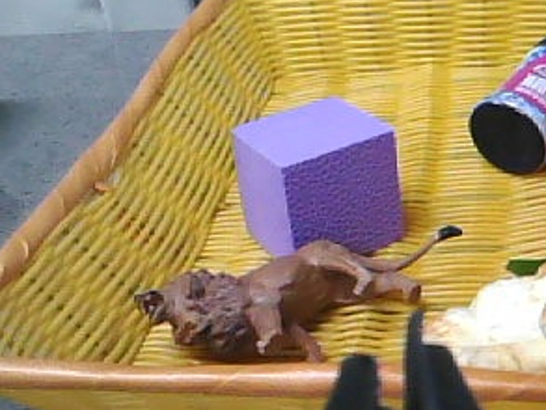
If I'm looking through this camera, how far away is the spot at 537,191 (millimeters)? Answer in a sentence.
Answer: The spot at 537,191 is at a depth of 472 millimeters.
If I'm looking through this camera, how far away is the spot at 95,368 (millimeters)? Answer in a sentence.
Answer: The spot at 95,368 is at a depth of 308 millimeters.
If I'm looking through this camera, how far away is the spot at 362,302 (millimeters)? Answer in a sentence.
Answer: The spot at 362,302 is at a depth of 409 millimeters.
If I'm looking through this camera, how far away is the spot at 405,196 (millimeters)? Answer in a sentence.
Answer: The spot at 405,196 is at a depth of 486 millimeters.
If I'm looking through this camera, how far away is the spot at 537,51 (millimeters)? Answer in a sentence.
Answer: The spot at 537,51 is at a depth of 497 millimeters.
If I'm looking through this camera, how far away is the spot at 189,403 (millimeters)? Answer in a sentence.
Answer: The spot at 189,403 is at a depth of 312 millimeters.
